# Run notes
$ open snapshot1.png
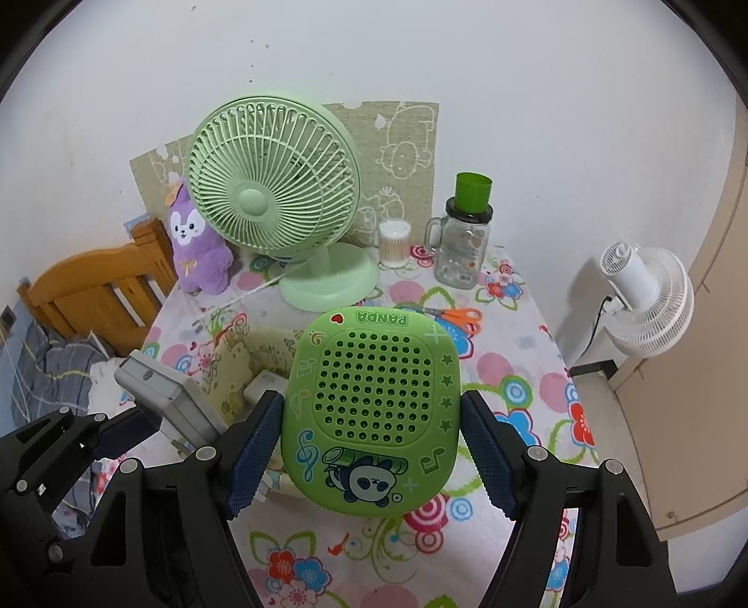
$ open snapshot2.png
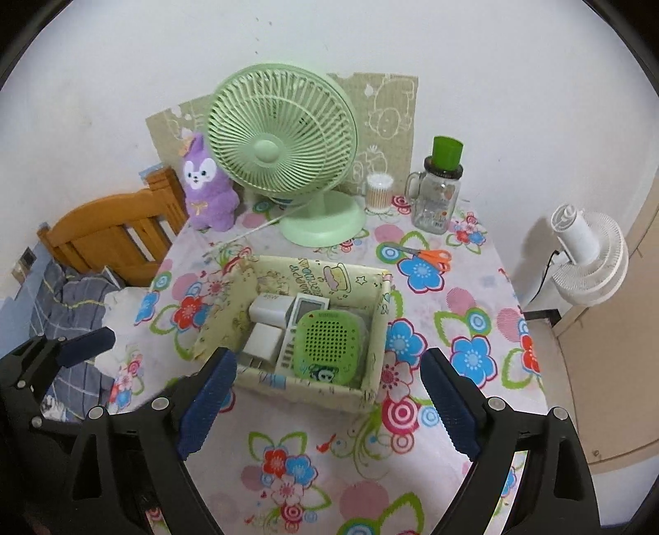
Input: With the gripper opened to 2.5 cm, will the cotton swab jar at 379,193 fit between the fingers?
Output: No
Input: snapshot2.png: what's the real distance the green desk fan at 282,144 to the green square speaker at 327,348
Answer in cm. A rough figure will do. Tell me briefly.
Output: Around 25 cm.
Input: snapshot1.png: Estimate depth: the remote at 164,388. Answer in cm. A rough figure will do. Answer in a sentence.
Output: The depth is 9 cm.
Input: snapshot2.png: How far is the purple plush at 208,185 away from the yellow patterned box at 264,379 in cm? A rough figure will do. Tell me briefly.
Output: Just about 41 cm.
